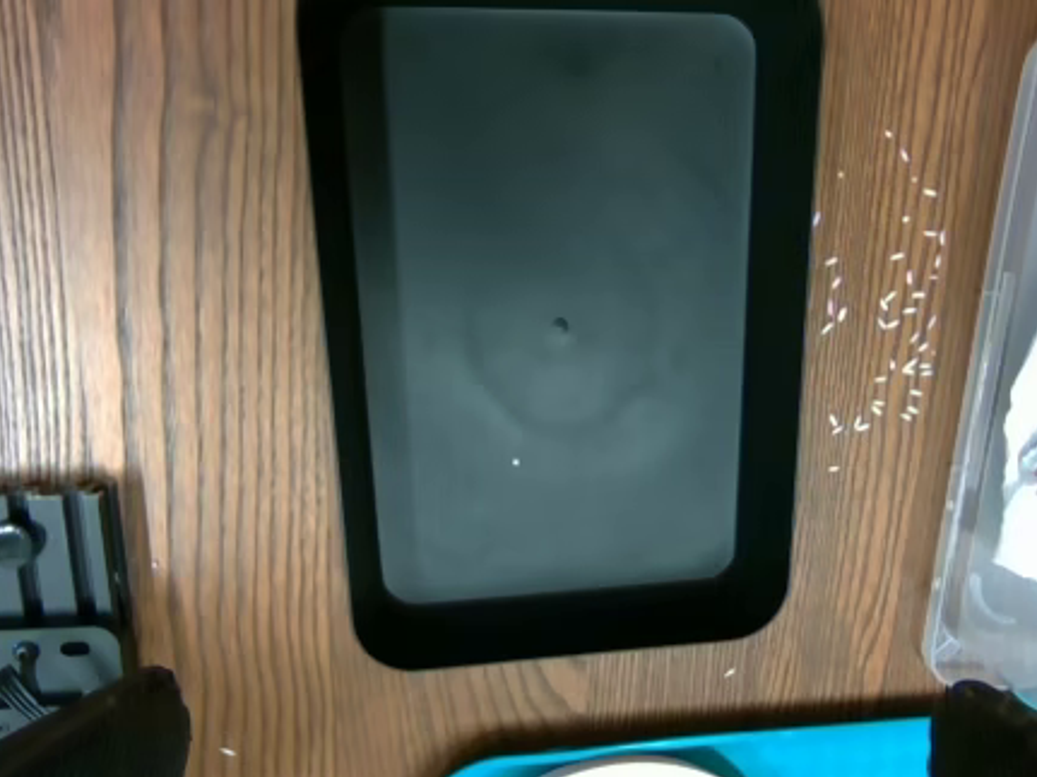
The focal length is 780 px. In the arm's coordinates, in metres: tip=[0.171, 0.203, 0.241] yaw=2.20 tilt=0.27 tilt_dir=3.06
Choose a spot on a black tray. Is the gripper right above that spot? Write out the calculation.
Black tray: at (564, 145)
Spot straight below the gripper: (457, 370)
Offset right in the image: about 0.044 m
Offset up in the image: about 0.091 m
Image right, in the arm's axes = (cos(yaw), sin(yaw)) = (cos(2.20), sin(2.20)) = (-0.589, 0.808)
Image up, in the arm's axes = (-sin(yaw), cos(yaw)) = (-0.808, -0.589)
Move = offset right * image right + offset up * image up = 0.044 * (-0.589, 0.808) + 0.091 * (-0.808, -0.589) = (-0.099, -0.018) m
New position = tip + move = (0.171, 0.203) + (-0.099, -0.018) = (0.072, 0.185) m
Length of the move = sqrt((-0.099)^2 + (-0.018)^2) = 0.101 m
Lined up (within 0.02 m)? 0.101 >= 0.02, so no
